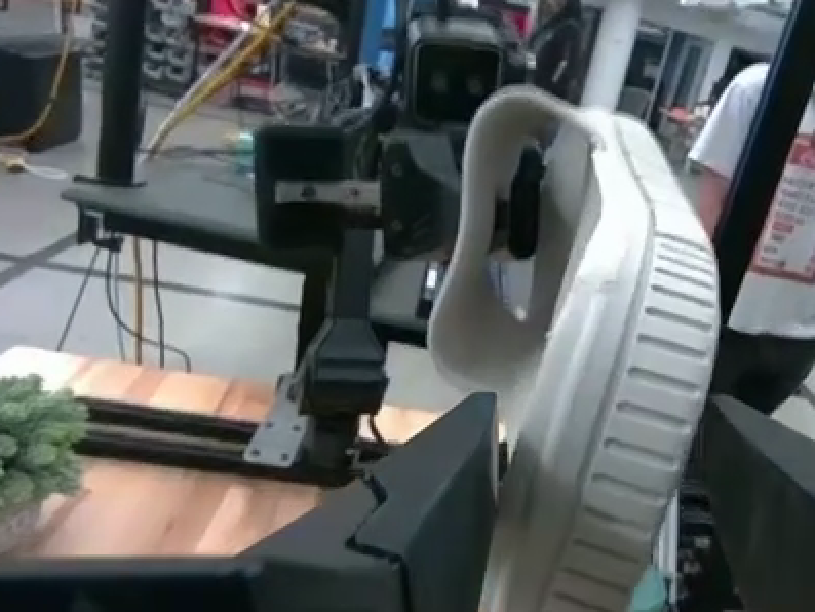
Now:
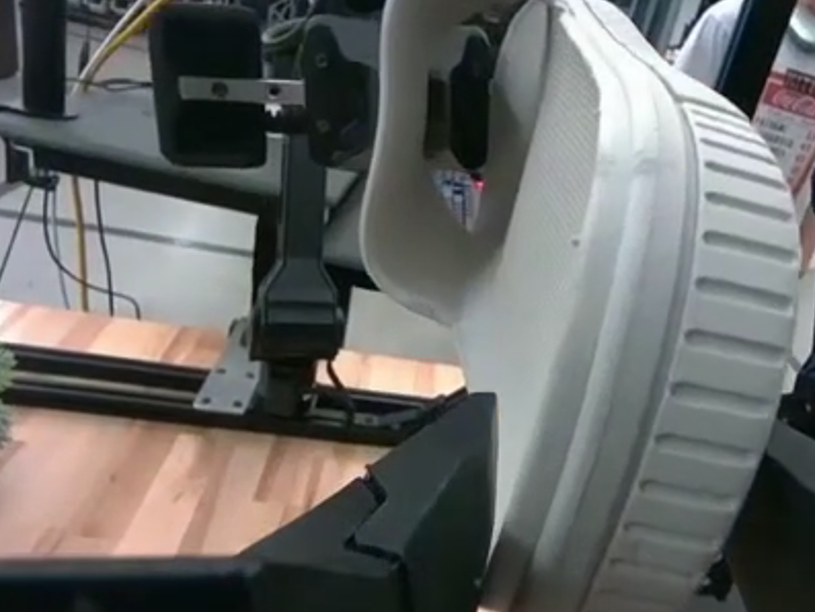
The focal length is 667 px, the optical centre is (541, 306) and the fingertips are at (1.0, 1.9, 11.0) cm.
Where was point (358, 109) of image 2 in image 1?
[426, 210]
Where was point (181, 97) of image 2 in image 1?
[277, 201]
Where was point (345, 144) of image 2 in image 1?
[416, 242]
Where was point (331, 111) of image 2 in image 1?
[403, 213]
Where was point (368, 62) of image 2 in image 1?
[439, 174]
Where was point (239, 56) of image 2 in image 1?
[325, 164]
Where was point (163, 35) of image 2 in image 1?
[265, 150]
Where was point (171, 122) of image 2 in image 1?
[268, 222]
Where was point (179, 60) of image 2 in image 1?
[277, 170]
